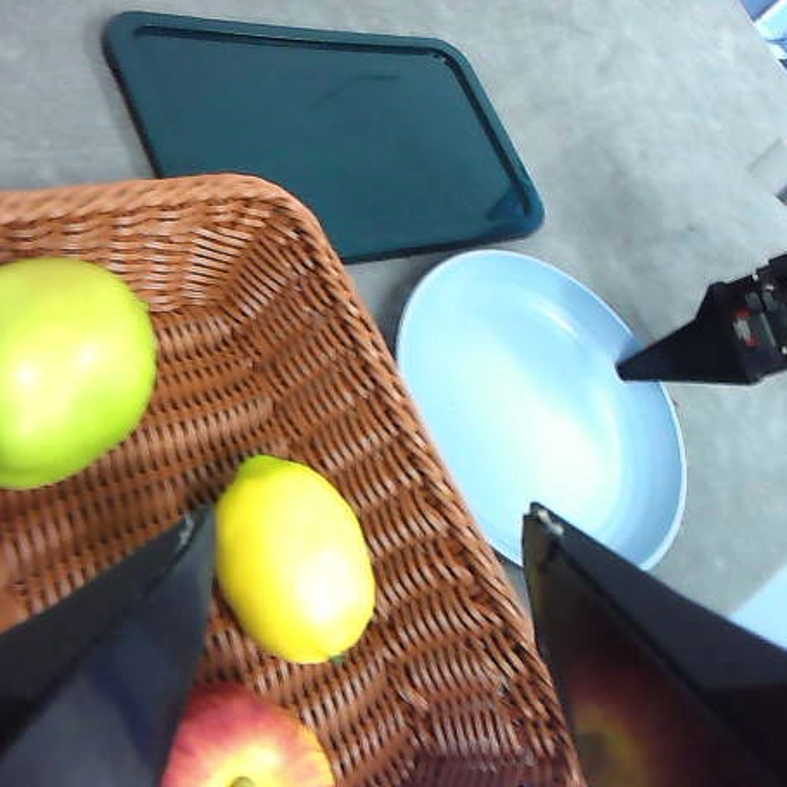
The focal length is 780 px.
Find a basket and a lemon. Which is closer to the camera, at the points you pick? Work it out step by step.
Basket: pixel (275, 364), depth ≈ 36.7 cm
Lemon: pixel (294, 571), depth ≈ 28.1 cm
Depths: 28.1 < 36.7
Answer: lemon
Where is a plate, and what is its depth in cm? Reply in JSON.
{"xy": [509, 350], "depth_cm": 48.0}
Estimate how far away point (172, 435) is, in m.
0.336
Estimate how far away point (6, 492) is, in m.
0.290
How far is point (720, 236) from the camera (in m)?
0.680
